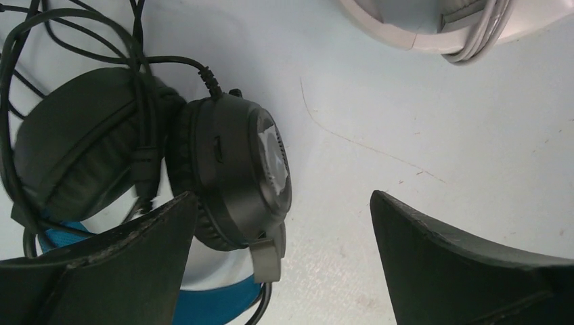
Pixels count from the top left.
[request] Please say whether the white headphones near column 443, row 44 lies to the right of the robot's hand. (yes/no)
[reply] yes
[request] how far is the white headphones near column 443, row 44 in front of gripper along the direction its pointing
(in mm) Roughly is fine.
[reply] about 98 millimetres
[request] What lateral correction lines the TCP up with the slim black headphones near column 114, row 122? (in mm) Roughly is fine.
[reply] left by 85 millimetres
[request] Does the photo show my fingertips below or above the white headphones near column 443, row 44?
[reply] below
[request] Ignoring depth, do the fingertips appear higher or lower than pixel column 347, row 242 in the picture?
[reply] higher
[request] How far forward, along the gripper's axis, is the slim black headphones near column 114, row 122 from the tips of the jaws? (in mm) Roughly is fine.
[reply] about 27 millimetres
